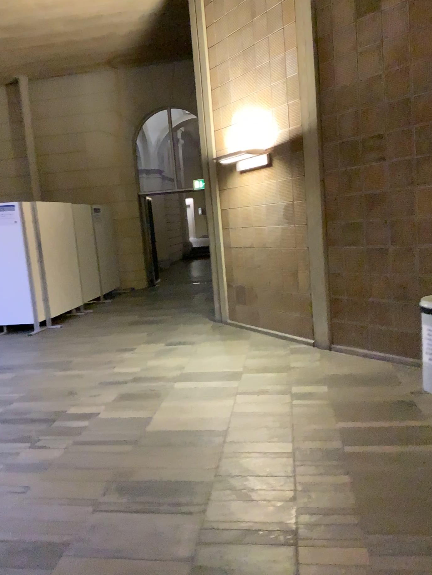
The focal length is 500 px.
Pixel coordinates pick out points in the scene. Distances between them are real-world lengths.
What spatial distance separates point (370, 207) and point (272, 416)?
2.19 m

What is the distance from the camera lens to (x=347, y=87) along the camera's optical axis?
461 cm

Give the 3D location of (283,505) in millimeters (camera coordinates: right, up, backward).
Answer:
(341, -1099, -2530)

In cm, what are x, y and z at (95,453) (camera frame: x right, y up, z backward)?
(-78, -107, -323)

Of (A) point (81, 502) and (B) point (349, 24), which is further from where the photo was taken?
(B) point (349, 24)

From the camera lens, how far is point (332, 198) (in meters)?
4.91

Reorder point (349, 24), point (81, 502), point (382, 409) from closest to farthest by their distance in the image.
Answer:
point (81, 502) < point (382, 409) < point (349, 24)

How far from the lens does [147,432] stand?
3499 mm

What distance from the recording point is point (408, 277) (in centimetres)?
444

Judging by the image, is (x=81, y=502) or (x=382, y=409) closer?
(x=81, y=502)

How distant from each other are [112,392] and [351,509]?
8.14ft

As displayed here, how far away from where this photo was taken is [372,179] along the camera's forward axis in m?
4.54

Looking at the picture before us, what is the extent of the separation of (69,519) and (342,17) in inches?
181

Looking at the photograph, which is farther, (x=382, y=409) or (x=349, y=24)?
(x=349, y=24)

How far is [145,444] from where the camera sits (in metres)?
3.32

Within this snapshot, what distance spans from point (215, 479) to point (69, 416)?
157 cm

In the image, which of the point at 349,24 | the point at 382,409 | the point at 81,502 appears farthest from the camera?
the point at 349,24

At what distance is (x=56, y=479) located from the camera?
9.62 feet

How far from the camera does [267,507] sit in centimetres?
252

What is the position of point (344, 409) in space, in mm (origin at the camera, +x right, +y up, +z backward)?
(939, -889, -3655)

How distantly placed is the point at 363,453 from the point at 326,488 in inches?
17.9

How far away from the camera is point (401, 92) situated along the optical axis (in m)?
4.20

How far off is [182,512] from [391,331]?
113 inches
